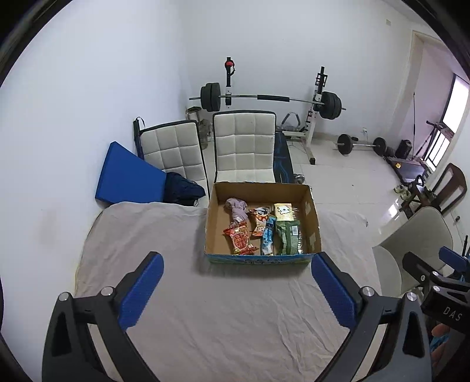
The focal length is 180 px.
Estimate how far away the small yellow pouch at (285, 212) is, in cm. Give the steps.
Physical span ≈ 6.6 cm
Edges: (274, 212), (293, 212)
Span in the image = 293 - 274 = 19 px
Distance from the camera = focal length * physical span / span in the image = 180 * 6.6 / 19 = 62.5 cm
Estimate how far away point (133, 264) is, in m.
0.508
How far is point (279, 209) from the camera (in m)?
0.601
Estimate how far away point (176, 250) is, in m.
0.557
